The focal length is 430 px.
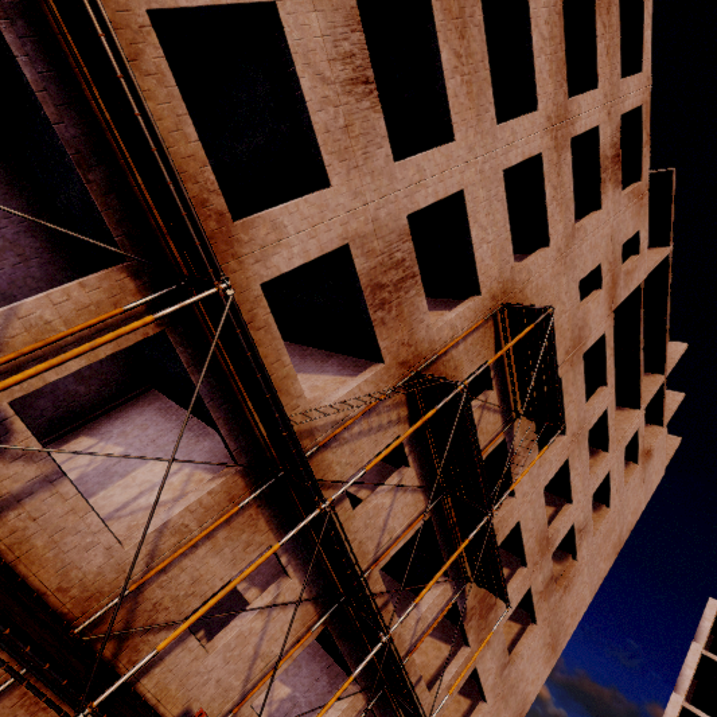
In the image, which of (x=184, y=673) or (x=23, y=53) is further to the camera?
(x=184, y=673)

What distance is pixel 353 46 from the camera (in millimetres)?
8380

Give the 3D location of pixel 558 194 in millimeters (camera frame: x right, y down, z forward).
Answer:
(6558, -5316, 14054)

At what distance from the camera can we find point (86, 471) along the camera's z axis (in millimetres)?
10680

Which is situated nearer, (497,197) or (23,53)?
(23,53)

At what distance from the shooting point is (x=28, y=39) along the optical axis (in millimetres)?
5506

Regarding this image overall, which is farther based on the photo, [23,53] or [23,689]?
[23,689]

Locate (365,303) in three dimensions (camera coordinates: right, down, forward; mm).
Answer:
(168, -1197, 9565)

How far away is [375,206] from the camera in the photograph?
9289 millimetres

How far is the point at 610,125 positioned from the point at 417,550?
16899 millimetres

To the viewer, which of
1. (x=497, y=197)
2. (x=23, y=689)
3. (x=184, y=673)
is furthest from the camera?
(x=497, y=197)

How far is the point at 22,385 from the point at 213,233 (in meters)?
3.47

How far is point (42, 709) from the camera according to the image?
258 inches

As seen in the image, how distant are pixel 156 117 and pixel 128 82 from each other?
167cm

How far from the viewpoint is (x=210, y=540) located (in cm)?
795

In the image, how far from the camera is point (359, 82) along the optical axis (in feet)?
28.2

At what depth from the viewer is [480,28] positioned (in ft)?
34.6

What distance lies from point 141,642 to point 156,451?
4.27 metres

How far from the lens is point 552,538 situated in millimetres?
18228

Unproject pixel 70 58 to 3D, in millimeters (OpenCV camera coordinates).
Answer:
(-3660, -3813, 5777)

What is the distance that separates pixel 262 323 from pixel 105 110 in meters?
3.72

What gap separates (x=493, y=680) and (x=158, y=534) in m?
16.3

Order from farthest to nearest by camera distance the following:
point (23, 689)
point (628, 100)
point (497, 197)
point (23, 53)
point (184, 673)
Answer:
point (628, 100)
point (497, 197)
point (184, 673)
point (23, 689)
point (23, 53)
